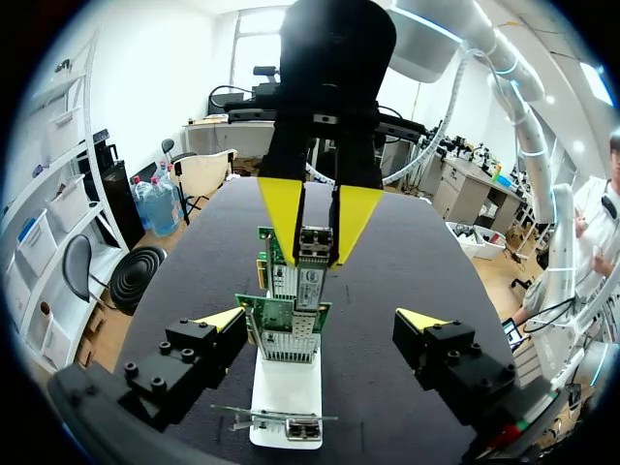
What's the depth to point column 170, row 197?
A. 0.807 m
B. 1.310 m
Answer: B
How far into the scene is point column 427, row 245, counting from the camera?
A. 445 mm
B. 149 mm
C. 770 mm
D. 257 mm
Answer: A
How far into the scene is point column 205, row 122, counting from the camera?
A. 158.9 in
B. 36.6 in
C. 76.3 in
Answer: C
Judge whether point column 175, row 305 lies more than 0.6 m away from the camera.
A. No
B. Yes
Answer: A
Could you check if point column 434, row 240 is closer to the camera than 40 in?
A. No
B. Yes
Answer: B
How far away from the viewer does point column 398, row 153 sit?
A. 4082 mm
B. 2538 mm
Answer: B
